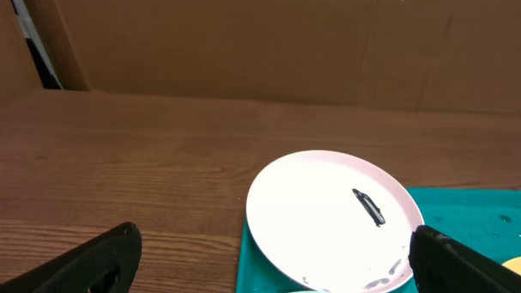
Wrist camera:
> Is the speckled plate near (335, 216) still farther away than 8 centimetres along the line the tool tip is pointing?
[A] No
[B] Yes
[B] Yes
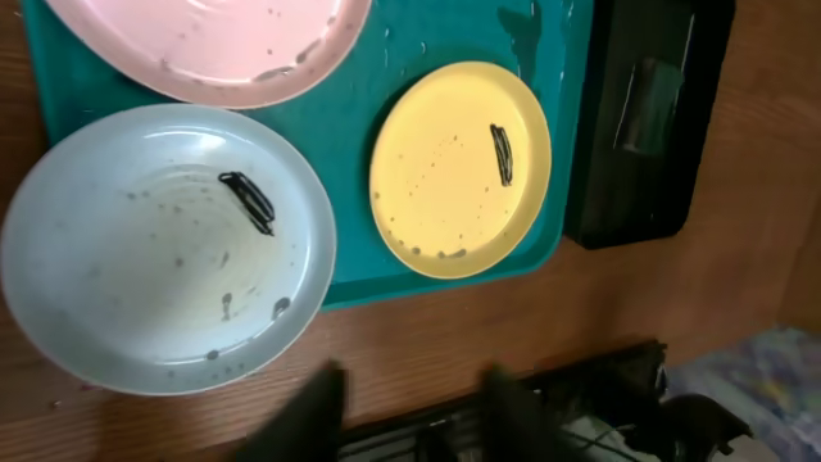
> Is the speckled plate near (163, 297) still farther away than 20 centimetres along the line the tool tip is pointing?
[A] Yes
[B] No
[B] No
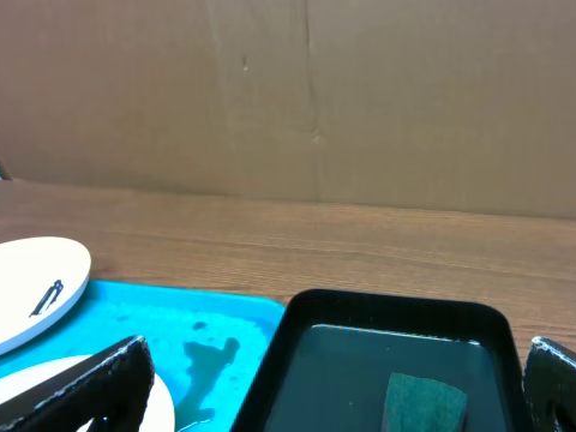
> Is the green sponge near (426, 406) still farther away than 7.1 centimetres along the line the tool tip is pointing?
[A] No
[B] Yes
[B] Yes
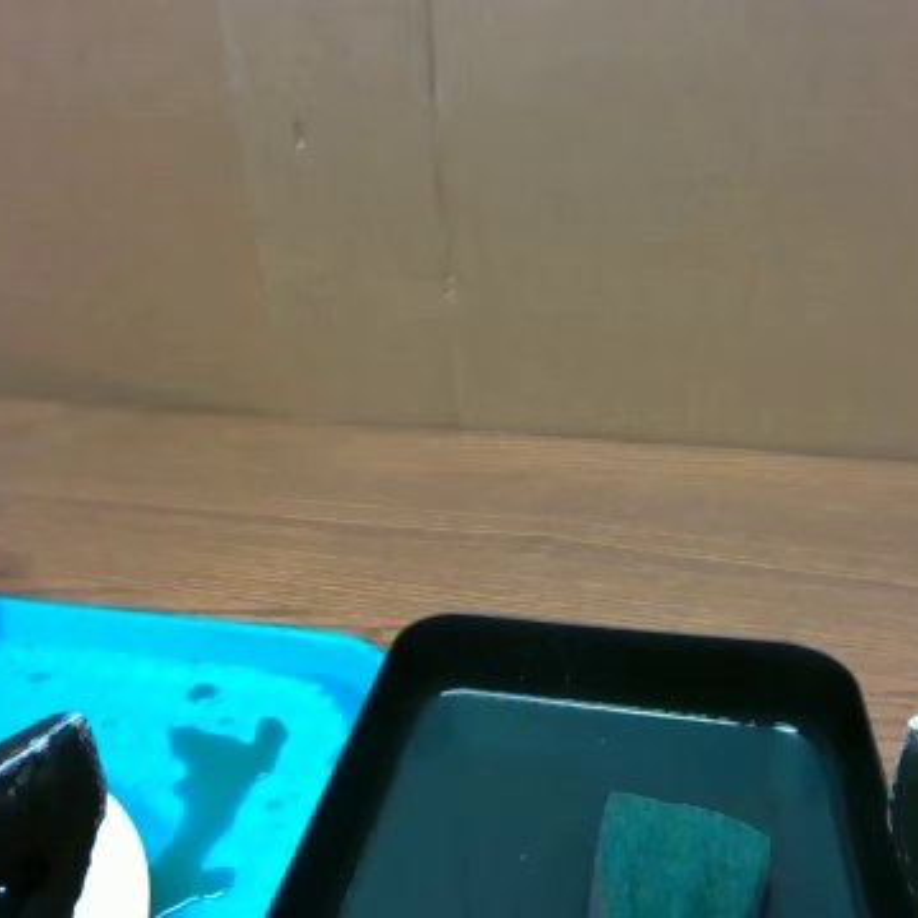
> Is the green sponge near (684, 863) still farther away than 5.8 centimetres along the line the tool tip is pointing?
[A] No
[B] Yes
[B] Yes
